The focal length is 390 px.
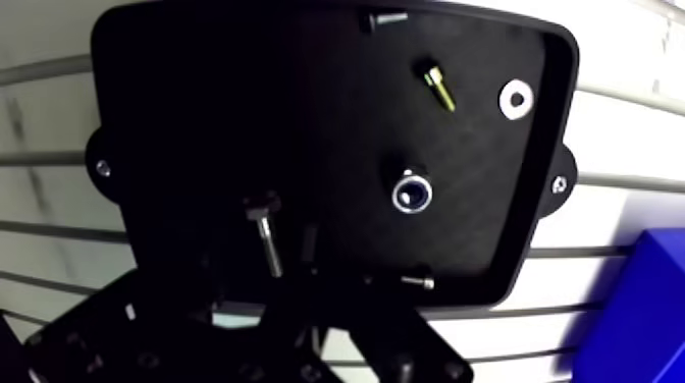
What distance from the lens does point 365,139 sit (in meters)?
0.17

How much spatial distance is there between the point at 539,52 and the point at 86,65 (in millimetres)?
207

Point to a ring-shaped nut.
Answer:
[412,192]

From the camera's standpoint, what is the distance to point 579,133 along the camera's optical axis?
0.537ft

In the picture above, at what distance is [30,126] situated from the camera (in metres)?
0.16

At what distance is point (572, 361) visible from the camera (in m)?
0.26

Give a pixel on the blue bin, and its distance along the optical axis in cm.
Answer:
[643, 307], 18.5 cm

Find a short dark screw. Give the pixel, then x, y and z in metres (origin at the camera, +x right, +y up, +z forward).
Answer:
[384, 19], at (0.017, 0.068, 0.134)

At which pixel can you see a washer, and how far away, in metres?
[517,100], 0.155 metres

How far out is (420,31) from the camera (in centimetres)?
14.1

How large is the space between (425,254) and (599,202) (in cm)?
10.7

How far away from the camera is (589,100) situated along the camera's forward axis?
15.5 cm

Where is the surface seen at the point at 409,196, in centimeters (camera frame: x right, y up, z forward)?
(3.1, 0.3, 17.1)

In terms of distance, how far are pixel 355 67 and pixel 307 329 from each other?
10.1cm

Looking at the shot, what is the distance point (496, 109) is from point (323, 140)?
0.253 feet

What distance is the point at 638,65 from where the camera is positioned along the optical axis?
143mm

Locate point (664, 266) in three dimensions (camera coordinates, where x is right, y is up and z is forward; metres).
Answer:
(0.195, -0.038, 0.171)

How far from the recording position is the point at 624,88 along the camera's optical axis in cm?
15.3

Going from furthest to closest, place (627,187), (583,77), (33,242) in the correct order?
(33,242)
(627,187)
(583,77)

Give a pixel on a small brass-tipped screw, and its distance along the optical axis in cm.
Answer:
(436,86), 14.6 cm

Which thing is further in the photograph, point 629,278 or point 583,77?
point 629,278

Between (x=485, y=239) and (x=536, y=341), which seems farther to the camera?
(x=536, y=341)
